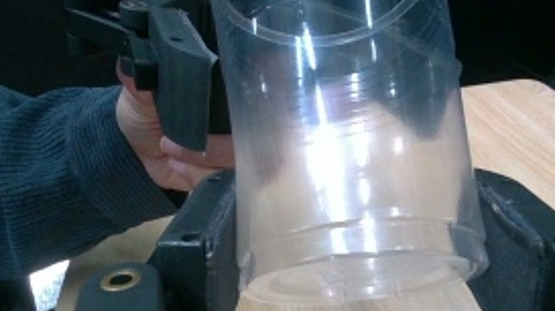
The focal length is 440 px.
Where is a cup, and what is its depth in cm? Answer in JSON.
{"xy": [360, 228], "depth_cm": 7.4}
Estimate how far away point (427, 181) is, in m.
0.078
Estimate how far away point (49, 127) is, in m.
0.279
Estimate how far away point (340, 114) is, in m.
0.077
